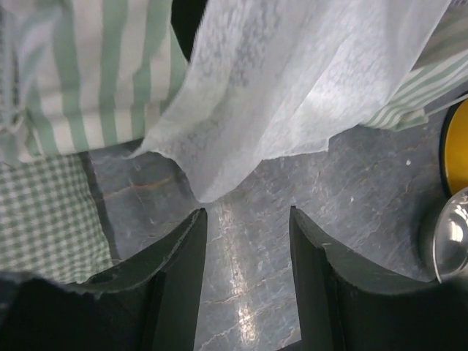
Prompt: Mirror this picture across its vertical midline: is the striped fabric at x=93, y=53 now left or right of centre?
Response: right

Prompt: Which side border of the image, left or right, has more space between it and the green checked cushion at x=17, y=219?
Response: right

